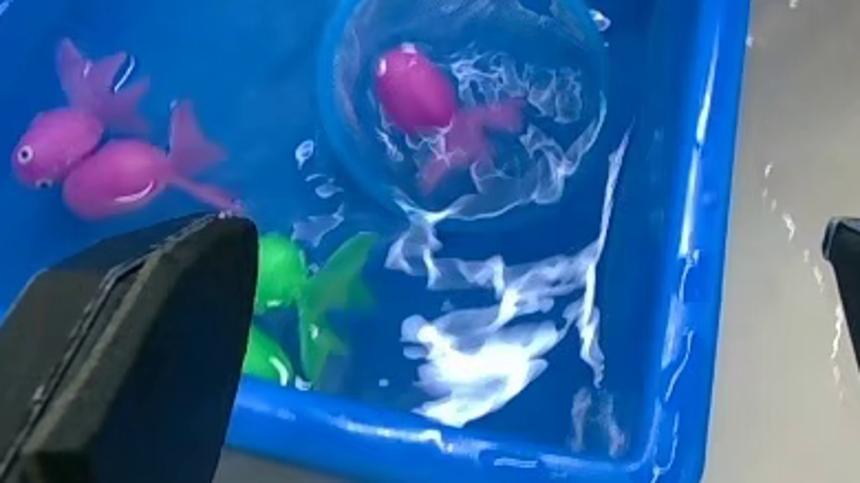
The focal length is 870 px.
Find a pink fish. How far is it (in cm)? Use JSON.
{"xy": [415, 91], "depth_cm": 20.3}
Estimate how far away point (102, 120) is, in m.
0.211
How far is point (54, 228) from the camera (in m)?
0.199
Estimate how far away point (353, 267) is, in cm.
19.4
